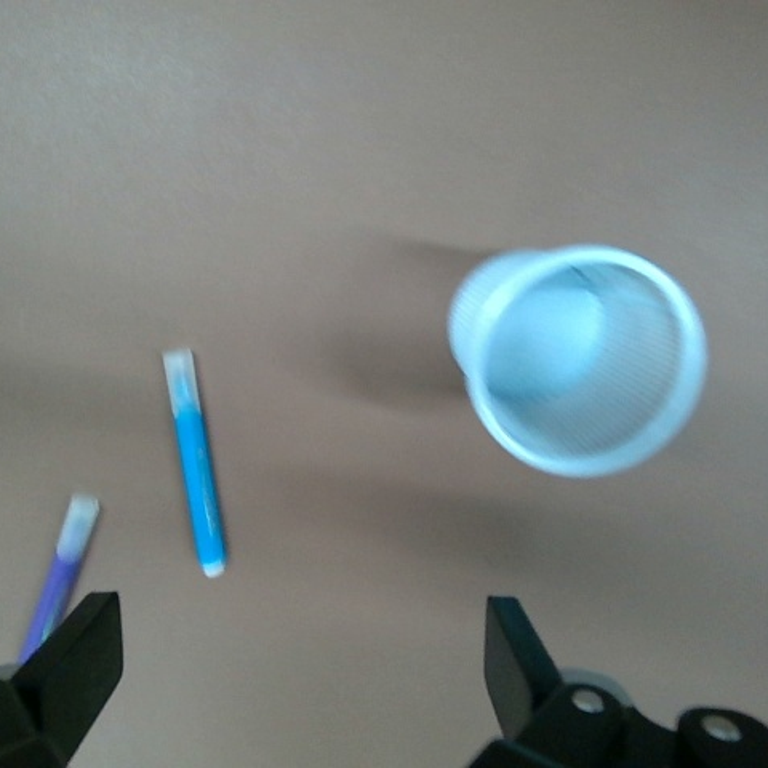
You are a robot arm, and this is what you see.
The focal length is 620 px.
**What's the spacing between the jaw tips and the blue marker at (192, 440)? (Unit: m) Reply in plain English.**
Looks like 0.201 metres.

